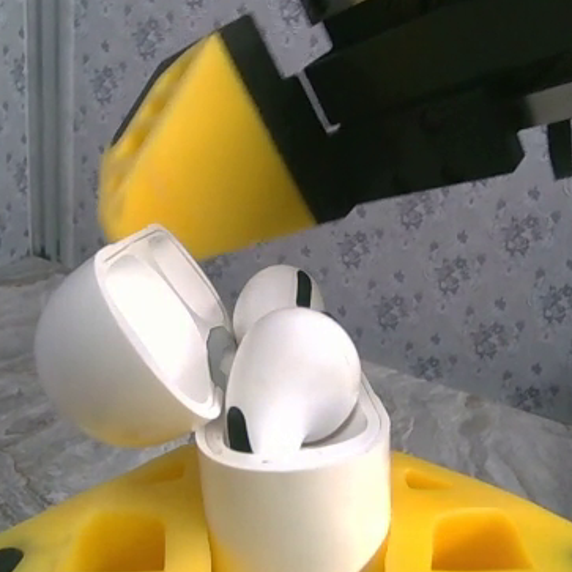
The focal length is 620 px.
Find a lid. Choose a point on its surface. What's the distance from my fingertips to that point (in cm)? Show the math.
Where the fingertips would meet: pixel (296, 488), depth ≈ 9.3 cm
Lid: pixel (134, 326), depth ≈ 6.3 cm
Ahead = object depth − fingertip depth = 6.3 − 9.3 = -3.0 cm
Right of the fingertips ≈ -1.7 cm
Down from the fingertips ≈ -2.8 cm
Straight-line distance = √(ahead² + right² + down²) = √((-3.0)² + (-1.7)² + (-2.8)²) = 4.4 cm
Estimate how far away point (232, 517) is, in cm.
6.1
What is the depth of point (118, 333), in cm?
6.1
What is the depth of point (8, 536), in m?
0.069
